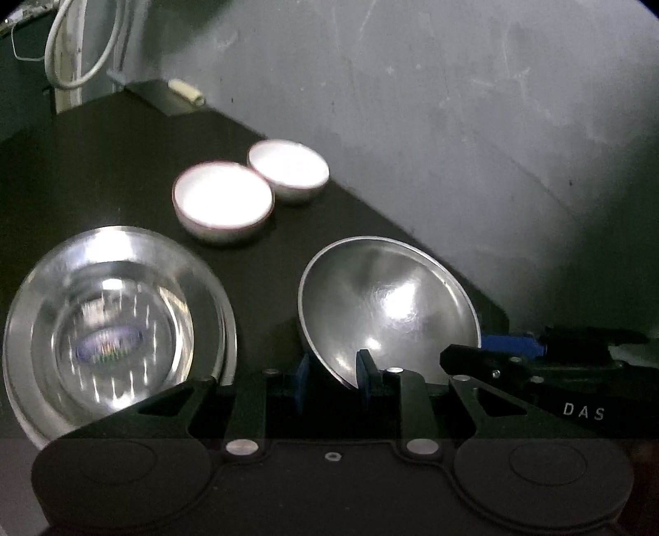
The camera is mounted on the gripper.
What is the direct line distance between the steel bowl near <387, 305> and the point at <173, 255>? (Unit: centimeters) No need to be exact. 15
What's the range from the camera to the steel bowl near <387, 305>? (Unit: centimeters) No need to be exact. 21
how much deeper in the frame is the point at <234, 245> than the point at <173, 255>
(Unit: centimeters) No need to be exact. 7
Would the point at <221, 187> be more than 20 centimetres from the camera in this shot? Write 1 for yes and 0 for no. 1
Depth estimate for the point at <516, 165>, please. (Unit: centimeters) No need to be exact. 26
